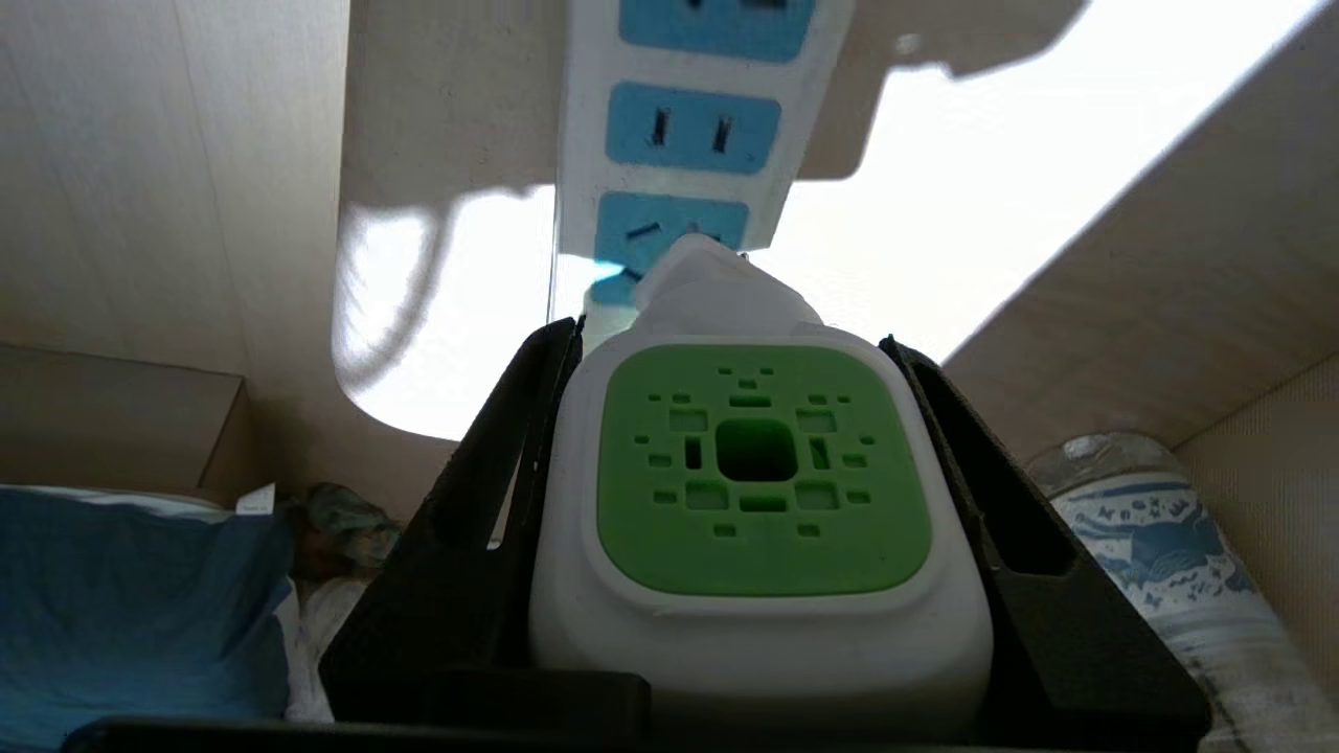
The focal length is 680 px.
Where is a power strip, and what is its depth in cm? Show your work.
Position in the image: (695, 85)
Endpoints: (562, 131), (807, 143)
Span in the image = sqrt((807 - 562)^2 + (143 - 131)^2) = 245 px
True span ≈ 5.8 cm
Distance from the camera = focal length * true span / span in the image = 680 * 5.8 / 245 = 16.1 cm
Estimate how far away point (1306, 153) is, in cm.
19.9
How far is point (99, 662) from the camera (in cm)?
100.3
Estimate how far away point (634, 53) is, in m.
0.141
